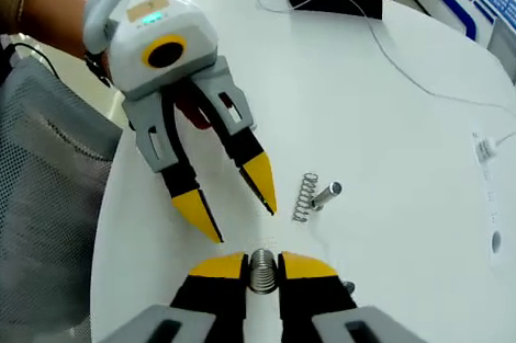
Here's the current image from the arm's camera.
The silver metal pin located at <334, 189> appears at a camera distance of 187 millimetres.
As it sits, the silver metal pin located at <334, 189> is 58 millimetres tall.
